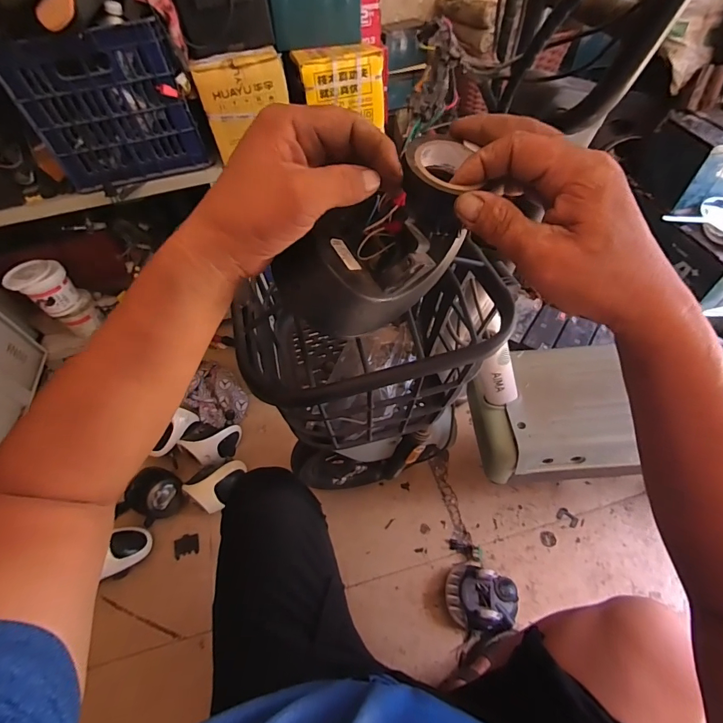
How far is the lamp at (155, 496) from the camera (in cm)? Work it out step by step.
Opposite edges: (117, 504), (185, 504)
Actual size: about 17.4 cm
Size in the image = 185 - 117 = 68 px
Focal length: about 380 px
Distance from the camera = focal length * actual size / size in the image = 380 * 17.4 / 68 = 97.2 cm
